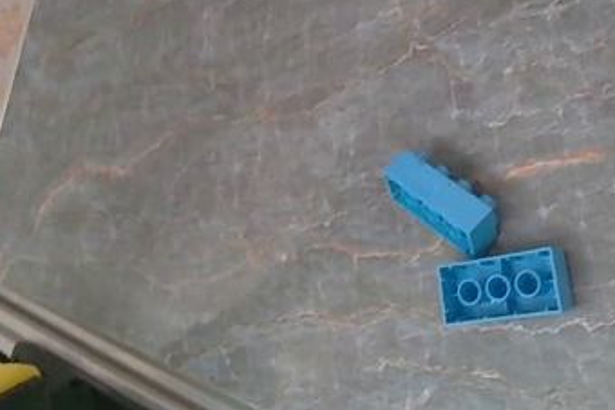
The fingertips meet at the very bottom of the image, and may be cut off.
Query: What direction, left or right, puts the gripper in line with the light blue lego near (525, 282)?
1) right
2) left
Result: 1)
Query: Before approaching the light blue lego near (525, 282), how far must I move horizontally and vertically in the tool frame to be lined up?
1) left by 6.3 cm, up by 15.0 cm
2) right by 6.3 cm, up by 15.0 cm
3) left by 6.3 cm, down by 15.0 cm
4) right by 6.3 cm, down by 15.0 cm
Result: 4)
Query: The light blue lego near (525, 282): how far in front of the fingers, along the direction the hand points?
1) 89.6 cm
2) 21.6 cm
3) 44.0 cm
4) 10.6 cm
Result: 2)
